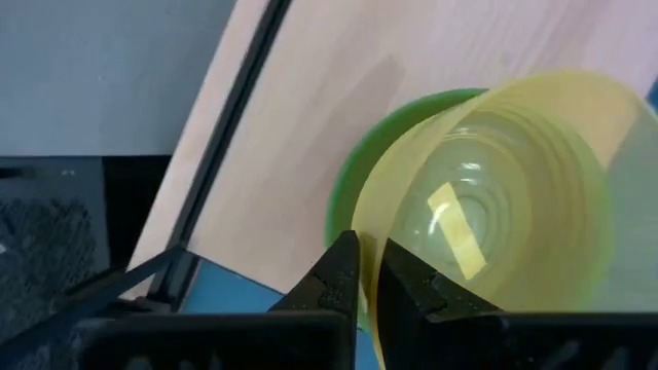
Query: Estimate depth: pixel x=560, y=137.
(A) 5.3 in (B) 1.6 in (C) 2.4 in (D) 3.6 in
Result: A
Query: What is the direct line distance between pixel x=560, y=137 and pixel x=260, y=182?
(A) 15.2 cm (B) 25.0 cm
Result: A
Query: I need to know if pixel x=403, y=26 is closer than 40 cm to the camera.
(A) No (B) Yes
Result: B
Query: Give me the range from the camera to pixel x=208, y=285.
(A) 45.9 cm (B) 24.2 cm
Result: B
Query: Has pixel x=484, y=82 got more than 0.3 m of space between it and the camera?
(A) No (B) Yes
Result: A
